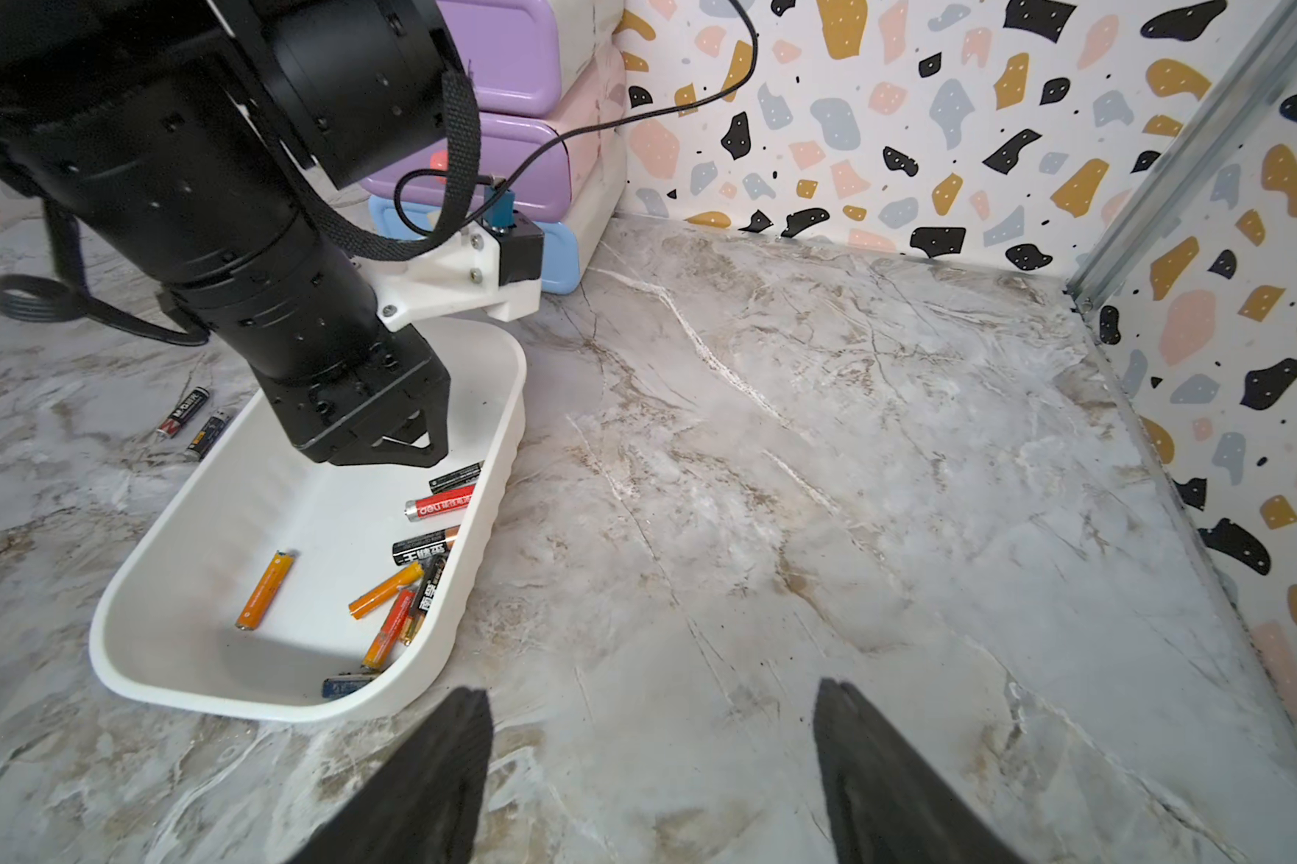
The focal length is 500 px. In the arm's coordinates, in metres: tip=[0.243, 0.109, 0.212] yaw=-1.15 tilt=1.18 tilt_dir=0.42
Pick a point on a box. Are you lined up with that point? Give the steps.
Box: at (264, 707)
Where the gripper would land, going straight down: (653, 818)
Offset right in the picture: about -0.169 m
Offset up in the picture: about 0.029 m
Picture right, in the arm's axes = (cos(yaw), sin(yaw)) = (cos(-1.15), sin(-1.15)) = (0.408, -0.913)
Picture up, in the arm's axes = (-sin(yaw), cos(yaw)) = (0.913, 0.408)
Move = offset right * picture right + offset up * picture up = -0.169 * (0.408, -0.913) + 0.029 * (0.913, 0.408) = (-0.042, 0.166) m
Target = tip + move = (0.243, 0.109) + (-0.042, 0.166) = (0.201, 0.275) m
Length of the move = sqrt((-0.042)^2 + 0.166^2) = 0.171 m
Lined up (within 0.02 m)? 0.171 >= 0.02, so no
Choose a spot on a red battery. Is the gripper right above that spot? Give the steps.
Red battery: at (440, 500)
Where the gripper would land, going straight down: (653, 818)
Offset right in the picture: about -0.145 m
Offset up in the picture: about 0.158 m
Picture right, in the arm's axes = (cos(yaw), sin(yaw)) = (cos(-1.15), sin(-1.15)) = (0.408, -0.913)
Picture up, in the arm's axes = (-sin(yaw), cos(yaw)) = (0.913, 0.408)
Move = offset right * picture right + offset up * picture up = -0.145 * (0.408, -0.913) + 0.158 * (0.913, 0.408) = (0.085, 0.197) m
Target = tip + move = (0.243, 0.109) + (0.085, 0.197) = (0.328, 0.306) m
Length of the move = sqrt(0.085^2 + 0.197^2) = 0.215 m
Lined up (within 0.02 m)? 0.215 >= 0.02, so no
